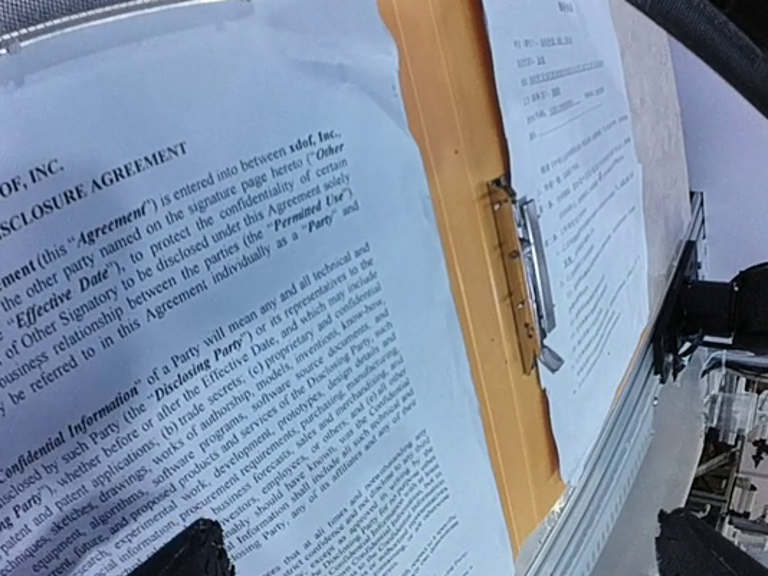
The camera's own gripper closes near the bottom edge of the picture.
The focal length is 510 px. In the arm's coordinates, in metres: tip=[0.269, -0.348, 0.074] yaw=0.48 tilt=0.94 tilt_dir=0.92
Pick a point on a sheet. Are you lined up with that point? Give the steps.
Sheet: pixel (233, 383)
Spot straight below the gripper: (280, 471)
Offset right in the picture ≈ -0.011 m
Offset up in the picture ≈ 0.027 m
Picture right, in the arm's axes = (cos(yaw), sin(yaw)) = (cos(0.48), sin(0.48)) = (0.887, 0.462)
Picture up, in the arm's axes = (-sin(yaw), cos(yaw)) = (-0.462, 0.887)
Move = offset right × picture right + offset up × picture up = -0.011 × (0.887, 0.462) + 0.027 × (-0.462, 0.887) = (-0.022, 0.019) m
New position = tip + move = (0.269, -0.348) + (-0.022, 0.019) = (0.247, -0.329) m
Distance to move = √((-0.022)² + 0.019²) = 0.029 m
Lined up (within 0.02 m)? 0.029 ≥ 0.02, so no
